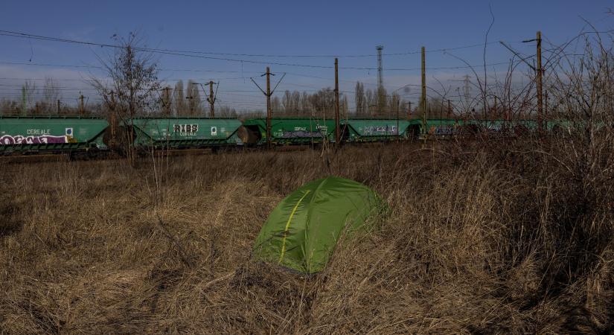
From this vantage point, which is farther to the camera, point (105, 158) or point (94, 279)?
point (105, 158)

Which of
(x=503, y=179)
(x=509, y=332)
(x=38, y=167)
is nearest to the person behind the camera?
(x=509, y=332)

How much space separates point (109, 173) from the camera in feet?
46.5

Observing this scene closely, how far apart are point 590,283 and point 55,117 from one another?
23232 millimetres

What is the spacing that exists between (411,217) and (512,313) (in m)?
2.06

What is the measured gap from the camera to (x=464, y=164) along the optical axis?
725 centimetres

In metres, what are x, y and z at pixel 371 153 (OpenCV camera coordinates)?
(2.29, -0.49, 17.33)

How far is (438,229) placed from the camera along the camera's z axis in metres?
5.62

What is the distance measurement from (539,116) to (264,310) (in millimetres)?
4474

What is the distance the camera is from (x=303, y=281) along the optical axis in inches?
217

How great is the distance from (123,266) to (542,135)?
233 inches

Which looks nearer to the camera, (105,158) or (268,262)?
(268,262)

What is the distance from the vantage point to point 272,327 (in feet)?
13.8

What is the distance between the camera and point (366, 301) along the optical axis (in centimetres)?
464

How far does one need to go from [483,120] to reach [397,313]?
176 inches

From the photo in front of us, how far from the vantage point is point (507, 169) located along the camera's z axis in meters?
6.86

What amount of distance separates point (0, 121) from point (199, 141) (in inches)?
369

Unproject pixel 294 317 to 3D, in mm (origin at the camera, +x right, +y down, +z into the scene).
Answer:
(-111, 1317, 4258)

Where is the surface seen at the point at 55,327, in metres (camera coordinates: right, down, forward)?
(-2.45, 1.55, 4.71)

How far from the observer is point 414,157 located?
9.09m

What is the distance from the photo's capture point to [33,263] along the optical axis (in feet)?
21.6

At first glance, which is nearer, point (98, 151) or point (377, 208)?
point (377, 208)

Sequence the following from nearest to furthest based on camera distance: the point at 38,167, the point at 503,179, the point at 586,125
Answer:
the point at 586,125 < the point at 503,179 < the point at 38,167
